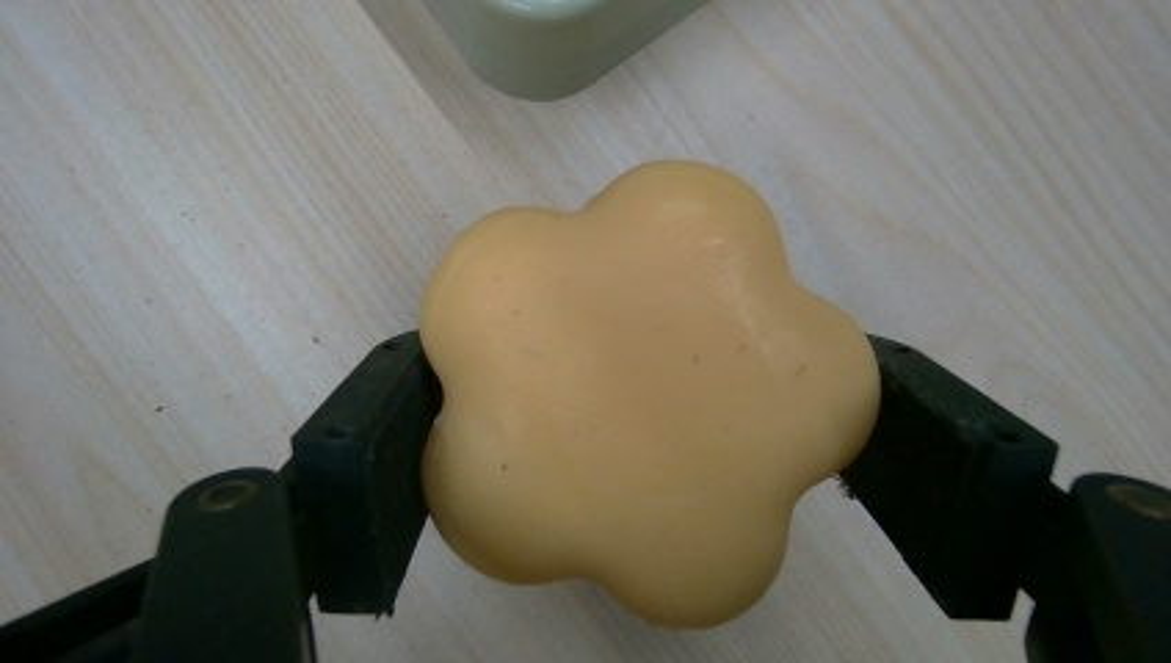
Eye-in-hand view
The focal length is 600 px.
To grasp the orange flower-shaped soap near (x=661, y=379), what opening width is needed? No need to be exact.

About 0.06 meters across.

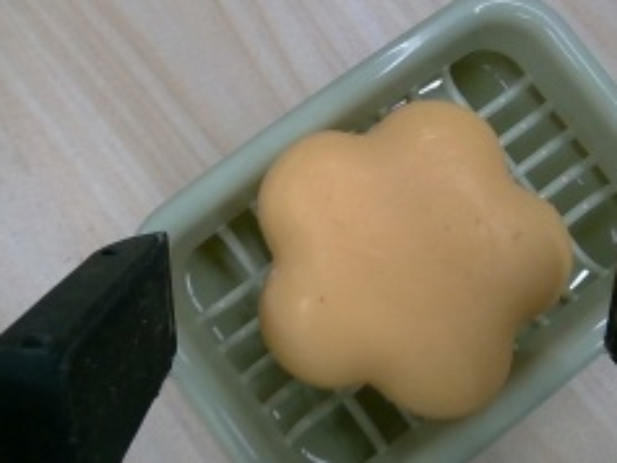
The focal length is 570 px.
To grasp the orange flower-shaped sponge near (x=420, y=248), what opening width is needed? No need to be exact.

About 0.06 meters across.

